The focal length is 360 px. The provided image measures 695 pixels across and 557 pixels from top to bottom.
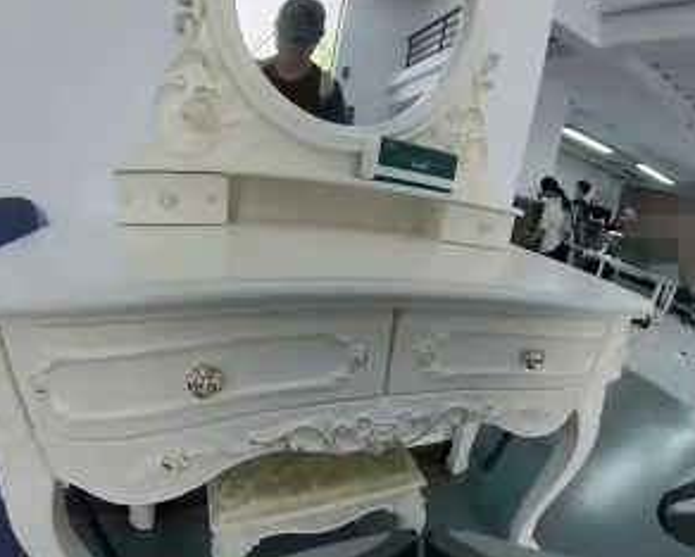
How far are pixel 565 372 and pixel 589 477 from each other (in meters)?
0.95

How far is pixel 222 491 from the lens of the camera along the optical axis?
18.27 inches

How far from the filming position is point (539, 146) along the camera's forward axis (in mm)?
3417

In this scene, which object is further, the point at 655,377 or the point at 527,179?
the point at 527,179

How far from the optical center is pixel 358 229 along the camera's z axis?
0.66 m

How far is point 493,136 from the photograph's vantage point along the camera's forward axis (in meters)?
0.77

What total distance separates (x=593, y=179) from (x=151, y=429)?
5.45 meters

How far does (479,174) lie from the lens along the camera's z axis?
2.547 feet

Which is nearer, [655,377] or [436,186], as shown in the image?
[436,186]

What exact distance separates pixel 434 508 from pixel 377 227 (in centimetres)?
79.3

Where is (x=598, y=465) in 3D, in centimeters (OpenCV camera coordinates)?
(96.3, 69.1, 103.6)

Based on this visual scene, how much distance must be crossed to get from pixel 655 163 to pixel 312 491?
5.71m

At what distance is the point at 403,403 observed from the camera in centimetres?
42.0

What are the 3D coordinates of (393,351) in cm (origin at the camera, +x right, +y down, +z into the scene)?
(5.2, 8.2, 39.9)

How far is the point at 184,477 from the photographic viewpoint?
0.34m

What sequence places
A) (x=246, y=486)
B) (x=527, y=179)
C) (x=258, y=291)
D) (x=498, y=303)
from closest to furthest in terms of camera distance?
1. (x=258, y=291)
2. (x=498, y=303)
3. (x=246, y=486)
4. (x=527, y=179)

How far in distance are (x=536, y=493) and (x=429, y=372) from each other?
1.681 ft

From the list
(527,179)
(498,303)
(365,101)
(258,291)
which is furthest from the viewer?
(527,179)

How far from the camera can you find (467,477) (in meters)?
0.98

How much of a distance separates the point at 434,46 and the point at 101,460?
2.853ft

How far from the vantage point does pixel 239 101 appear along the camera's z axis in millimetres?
620

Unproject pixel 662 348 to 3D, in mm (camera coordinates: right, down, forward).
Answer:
(3093, 545, 2675)
